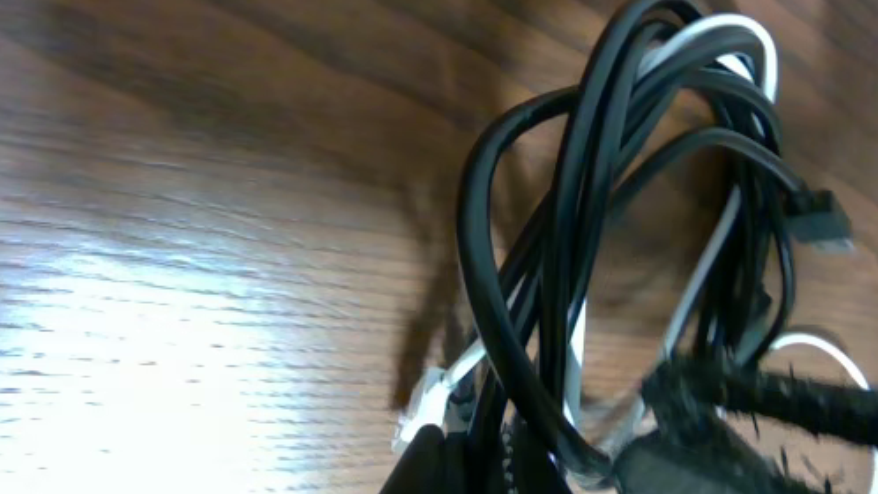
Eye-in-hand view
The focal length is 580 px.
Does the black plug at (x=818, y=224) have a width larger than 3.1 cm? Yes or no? No
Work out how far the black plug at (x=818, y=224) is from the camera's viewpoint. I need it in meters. 0.176 m
